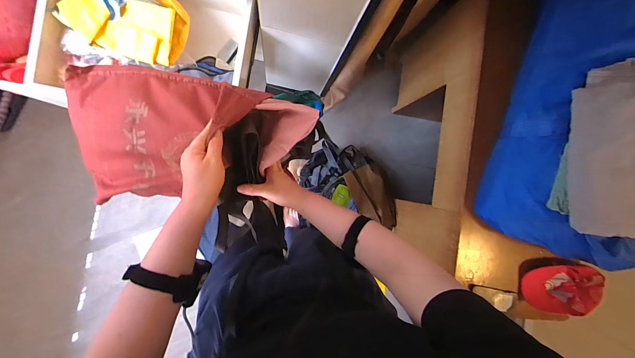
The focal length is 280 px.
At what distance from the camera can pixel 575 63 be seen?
682 millimetres

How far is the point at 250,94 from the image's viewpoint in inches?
20.53

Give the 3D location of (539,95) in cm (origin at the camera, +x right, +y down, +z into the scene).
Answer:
(57.6, -21.7, 72.8)

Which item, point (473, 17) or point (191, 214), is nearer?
point (191, 214)

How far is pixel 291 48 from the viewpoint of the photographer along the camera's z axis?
1.05 m

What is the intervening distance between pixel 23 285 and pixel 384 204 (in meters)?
1.81

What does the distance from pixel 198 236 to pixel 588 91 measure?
37.44 inches

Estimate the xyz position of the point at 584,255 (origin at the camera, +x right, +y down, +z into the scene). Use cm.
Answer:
(69.8, 20.0, 73.3)

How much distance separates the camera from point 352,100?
5.429 feet

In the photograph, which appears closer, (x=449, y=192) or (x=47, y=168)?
(x=449, y=192)

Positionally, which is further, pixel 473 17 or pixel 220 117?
pixel 473 17

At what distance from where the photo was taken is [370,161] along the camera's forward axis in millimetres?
1398

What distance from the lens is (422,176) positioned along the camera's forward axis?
1.42 m

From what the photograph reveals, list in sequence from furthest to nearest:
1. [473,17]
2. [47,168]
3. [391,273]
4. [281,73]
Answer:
[47,168] → [281,73] → [473,17] → [391,273]

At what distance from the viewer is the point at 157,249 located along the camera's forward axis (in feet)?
1.24

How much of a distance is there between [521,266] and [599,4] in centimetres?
72.8

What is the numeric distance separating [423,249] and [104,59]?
1249 millimetres

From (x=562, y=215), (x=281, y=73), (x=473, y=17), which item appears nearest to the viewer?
(x=562, y=215)

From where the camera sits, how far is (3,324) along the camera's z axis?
1.35 metres

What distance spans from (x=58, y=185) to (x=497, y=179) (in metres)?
2.10

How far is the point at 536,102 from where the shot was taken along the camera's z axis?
0.73m

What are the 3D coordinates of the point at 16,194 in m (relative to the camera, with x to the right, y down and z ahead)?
(-1.534, 0.078, 1.430)

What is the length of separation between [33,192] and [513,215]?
2161mm
